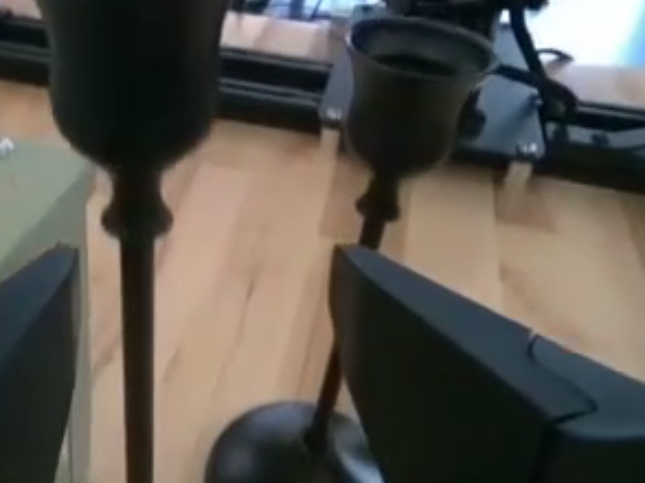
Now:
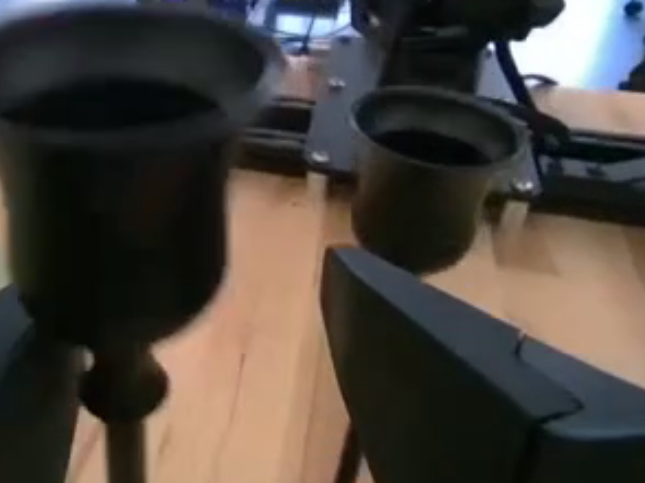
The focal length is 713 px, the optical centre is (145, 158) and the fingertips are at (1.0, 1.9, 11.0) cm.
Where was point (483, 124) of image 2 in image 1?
[464, 49]
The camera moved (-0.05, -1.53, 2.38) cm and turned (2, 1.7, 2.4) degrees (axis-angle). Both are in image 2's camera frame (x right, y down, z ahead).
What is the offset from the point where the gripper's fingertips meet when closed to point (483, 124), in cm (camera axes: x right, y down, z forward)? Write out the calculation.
Same point in image 1: (464, 49)
Lens distortion: small
Corrected for the turn = (464, 49) rotated by (-2, -1.7, -2.4) degrees = (433, 63)
Shift in y = 63 - 124 = -61 px
Pixels from centre = 63 - 158 = -95 px
Depth = (focal length * move down - pixels from centre * move ahead) / shift = (713 * (-1.53) - (-95) * 2.38) / (-61) = (-1090.89 - (-226.1)) / (-61) = -864.79 / (-61) = 14.2 cm
Right of the camera = (x - centre x) * depth / focal length = (483 - 145) * 14.2 / 713 = 6.7 cm
Down from the camera = (y - centre y) * depth / focal length = (124 - 158) * 14.2 / 713 = -0.7 cm
From the fingertips = (right, down, depth) - fingertips = (6.7, -0.7, 14.2) - (1.0, 1.9, 11.0) = (5.7, -2.6, 3.2) cm
Between the fingers? no
